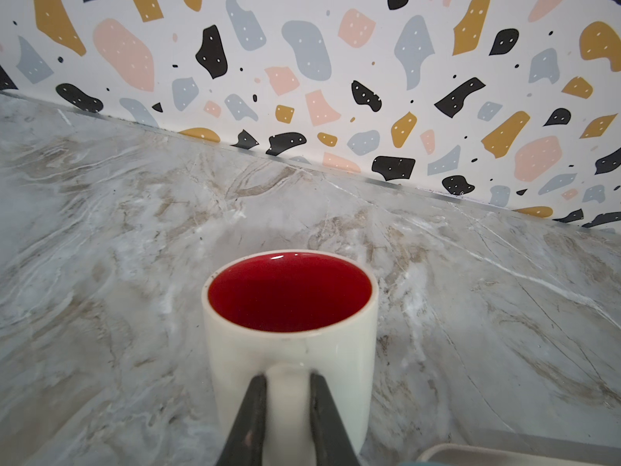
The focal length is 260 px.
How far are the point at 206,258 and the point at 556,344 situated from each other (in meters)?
0.333

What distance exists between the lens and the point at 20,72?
0.274 metres

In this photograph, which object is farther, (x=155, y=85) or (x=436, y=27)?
(x=155, y=85)

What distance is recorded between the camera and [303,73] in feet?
0.928

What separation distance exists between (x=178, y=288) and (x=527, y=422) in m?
0.285

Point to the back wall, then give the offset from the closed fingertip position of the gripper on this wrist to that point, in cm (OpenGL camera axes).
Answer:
(327, 60), offset (2.2, 21.9, -18.3)

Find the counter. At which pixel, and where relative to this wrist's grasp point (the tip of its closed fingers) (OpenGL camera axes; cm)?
(85, 242), offset (-17.3, 4.7, -10.3)

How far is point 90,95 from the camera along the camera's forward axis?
11.50 inches

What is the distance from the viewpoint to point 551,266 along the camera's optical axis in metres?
0.329

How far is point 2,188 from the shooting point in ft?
0.667

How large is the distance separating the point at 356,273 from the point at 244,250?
0.413ft

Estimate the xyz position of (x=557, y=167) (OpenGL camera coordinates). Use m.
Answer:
(0.320, 0.080, -0.369)

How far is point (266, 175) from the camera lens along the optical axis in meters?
0.295

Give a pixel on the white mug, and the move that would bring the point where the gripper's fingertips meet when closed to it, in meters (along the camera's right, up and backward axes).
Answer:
(289, 343), offset (-0.001, 0.019, 0.006)

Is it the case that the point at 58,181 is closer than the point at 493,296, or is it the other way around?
the point at 58,181

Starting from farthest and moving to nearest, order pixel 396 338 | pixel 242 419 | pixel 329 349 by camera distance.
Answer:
pixel 396 338 > pixel 329 349 > pixel 242 419

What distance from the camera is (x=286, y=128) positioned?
32.6 centimetres

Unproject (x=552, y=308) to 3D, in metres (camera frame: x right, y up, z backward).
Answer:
(0.251, -0.074, -0.288)

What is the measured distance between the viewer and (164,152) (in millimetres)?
275

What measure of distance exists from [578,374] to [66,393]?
39.8cm
